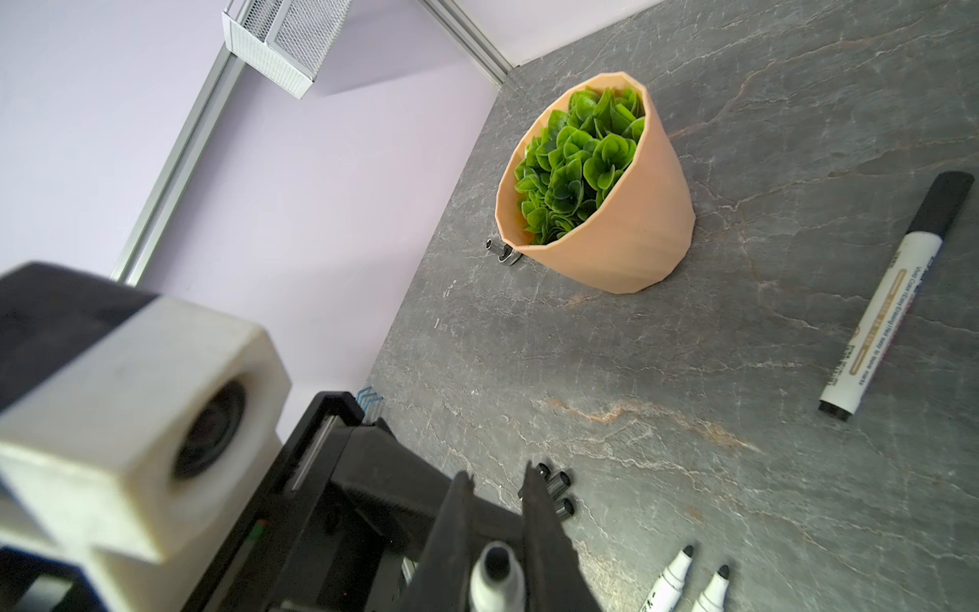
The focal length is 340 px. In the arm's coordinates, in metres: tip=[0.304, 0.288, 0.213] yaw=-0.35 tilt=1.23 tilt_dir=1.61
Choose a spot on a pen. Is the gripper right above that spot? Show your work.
Pen: pixel (495, 580)
Going straight down, the gripper lands at: (491, 490)
Offset right in the image ≈ 0.016 m
Offset up in the image ≈ -0.017 m
Image right, in the arm's axes = (cos(yaw), sin(yaw)) = (cos(-0.35), sin(-0.35)) = (0.939, -0.343)
Image up, in the arm's axes = (-sin(yaw), cos(yaw)) = (0.343, 0.939)
Move = offset right × image right + offset up × image up = 0.016 × (0.939, -0.343) + (-0.017) × (0.343, 0.939) = (0.009, -0.021) m
Target = tip + move = (0.304, 0.288) + (0.009, -0.021) = (0.313, 0.267) m
Length of the move = √(0.009² + (-0.021)²) = 0.023 m
Lined up (within 0.02 m)? 0.023 ≥ 0.02, so no
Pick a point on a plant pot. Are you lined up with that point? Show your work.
Plant pot: pixel (635, 227)
Going straight down, the gripper lands at: (491, 490)
Offset right in the image ≈ 0.022 m
Offset up in the image ≈ 0.151 m
Image right, in the arm's axes = (cos(yaw), sin(yaw)) = (cos(-0.35), sin(-0.35)) = (0.939, -0.343)
Image up, in the arm's axes = (-sin(yaw), cos(yaw)) = (0.343, 0.939)
Move = offset right × image right + offset up × image up = 0.022 × (0.939, -0.343) + 0.151 × (0.343, 0.939) = (0.072, 0.134) m
Target = tip + move = (0.304, 0.288) + (0.072, 0.134) = (0.376, 0.422) m
Length of the move = √(0.072² + 0.134²) = 0.152 m
Lined up (within 0.02 m)? 0.152 ≥ 0.02, so no
